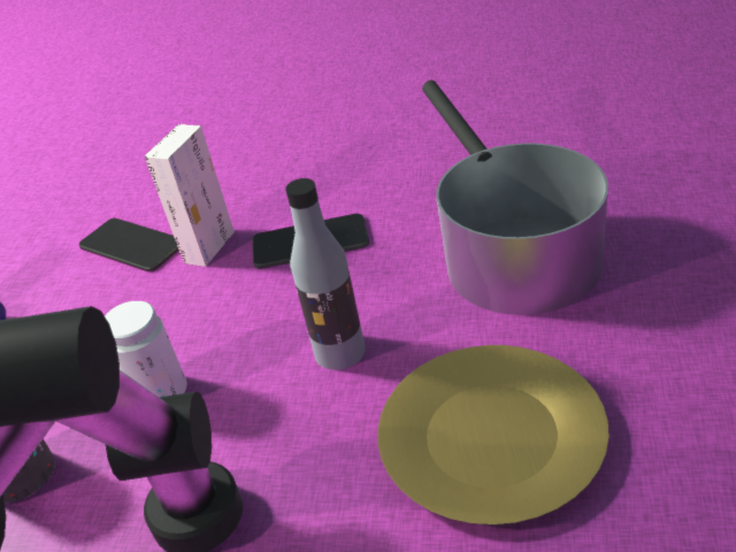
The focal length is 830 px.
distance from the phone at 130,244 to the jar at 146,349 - 35 centimetres
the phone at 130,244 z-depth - 120 centimetres
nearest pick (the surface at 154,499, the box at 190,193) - The surface at 154,499
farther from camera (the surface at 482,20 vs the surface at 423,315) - The surface at 482,20
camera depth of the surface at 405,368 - 94 centimetres
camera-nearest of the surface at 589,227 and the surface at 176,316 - The surface at 589,227
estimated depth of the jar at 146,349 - 88 centimetres
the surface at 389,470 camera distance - 81 centimetres
